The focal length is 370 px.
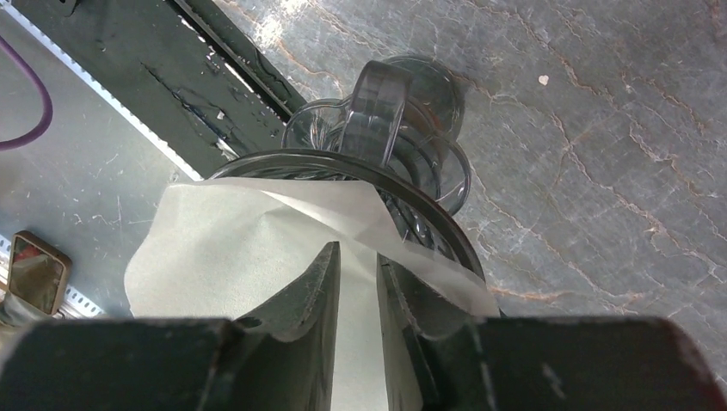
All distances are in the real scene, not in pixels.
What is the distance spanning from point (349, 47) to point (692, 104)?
24.1 cm

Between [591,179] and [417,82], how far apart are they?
0.16 meters

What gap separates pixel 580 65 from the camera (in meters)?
0.25

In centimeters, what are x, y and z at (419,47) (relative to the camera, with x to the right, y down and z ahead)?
(4.1, -11.5, 27.1)

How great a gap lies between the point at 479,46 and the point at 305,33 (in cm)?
13.0

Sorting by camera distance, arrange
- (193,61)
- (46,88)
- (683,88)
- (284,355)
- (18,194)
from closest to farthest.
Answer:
(284,355) → (683,88) → (193,61) → (46,88) → (18,194)

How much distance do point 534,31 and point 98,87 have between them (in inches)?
15.08

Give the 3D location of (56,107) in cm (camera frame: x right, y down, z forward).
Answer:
(-31.5, -10.1, 37.6)

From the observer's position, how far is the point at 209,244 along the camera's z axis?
0.16 meters

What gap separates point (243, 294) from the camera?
160 mm

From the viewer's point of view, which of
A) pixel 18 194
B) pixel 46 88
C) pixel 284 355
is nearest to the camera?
pixel 284 355

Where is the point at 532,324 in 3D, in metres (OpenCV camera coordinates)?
(0.015, 0.011, 0.033)

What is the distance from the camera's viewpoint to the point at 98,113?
14.47 inches

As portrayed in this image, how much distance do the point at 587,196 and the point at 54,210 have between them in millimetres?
596

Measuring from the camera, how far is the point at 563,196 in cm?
30.4

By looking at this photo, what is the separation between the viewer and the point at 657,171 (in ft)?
0.91

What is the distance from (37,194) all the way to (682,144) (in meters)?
0.66

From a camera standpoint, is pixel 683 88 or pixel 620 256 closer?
pixel 683 88

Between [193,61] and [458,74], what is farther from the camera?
[193,61]

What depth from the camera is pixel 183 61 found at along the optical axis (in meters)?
0.32

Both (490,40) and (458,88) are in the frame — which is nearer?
(490,40)

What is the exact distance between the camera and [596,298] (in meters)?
0.35

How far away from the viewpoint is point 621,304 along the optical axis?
1.132 ft
